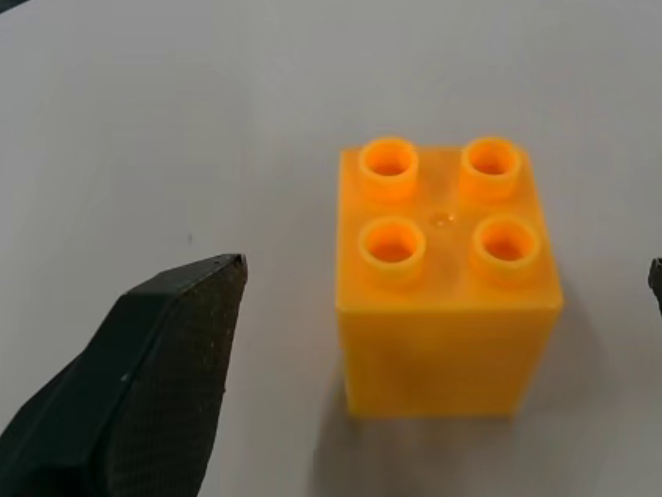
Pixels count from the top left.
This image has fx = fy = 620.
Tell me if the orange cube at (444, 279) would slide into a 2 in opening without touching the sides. Yes
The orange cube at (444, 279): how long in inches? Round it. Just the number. 2
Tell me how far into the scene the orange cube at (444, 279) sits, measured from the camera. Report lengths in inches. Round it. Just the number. 4
